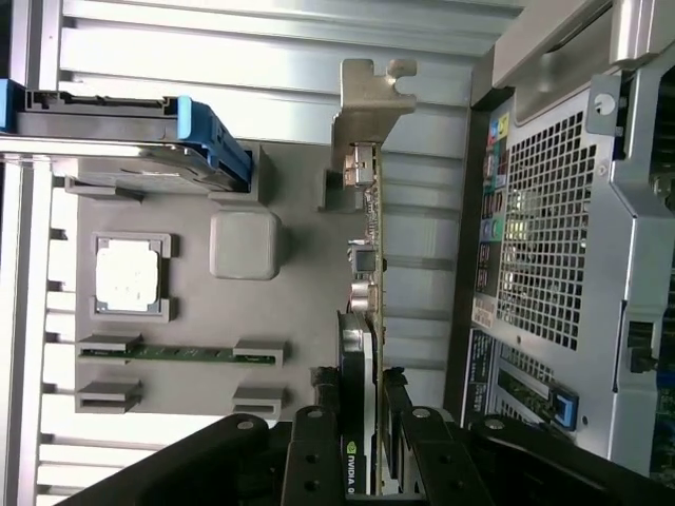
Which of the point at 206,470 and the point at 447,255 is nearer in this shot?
the point at 206,470

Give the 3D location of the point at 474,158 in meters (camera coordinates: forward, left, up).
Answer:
(0.303, -0.101, 0.073)

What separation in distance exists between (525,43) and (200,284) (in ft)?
0.86

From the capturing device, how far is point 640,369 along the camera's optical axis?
0.16m

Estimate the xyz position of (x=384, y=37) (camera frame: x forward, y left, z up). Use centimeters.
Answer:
(31.3, -3.6, 16.8)

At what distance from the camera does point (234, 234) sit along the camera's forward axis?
0.17 metres

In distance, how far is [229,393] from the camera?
1.032 feet

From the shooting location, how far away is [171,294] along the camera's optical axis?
311mm

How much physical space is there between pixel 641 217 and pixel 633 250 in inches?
0.50

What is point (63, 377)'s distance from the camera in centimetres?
32.1

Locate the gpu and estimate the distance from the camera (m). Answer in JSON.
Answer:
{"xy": [361, 316], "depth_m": 0.161}

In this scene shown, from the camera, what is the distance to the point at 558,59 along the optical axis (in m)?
0.25

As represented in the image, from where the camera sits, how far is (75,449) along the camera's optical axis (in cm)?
32.4

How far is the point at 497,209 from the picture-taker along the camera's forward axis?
280 mm

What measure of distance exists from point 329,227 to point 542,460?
0.24 m

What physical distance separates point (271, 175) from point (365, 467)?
221mm

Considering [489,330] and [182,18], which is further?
[182,18]

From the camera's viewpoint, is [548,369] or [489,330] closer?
[548,369]
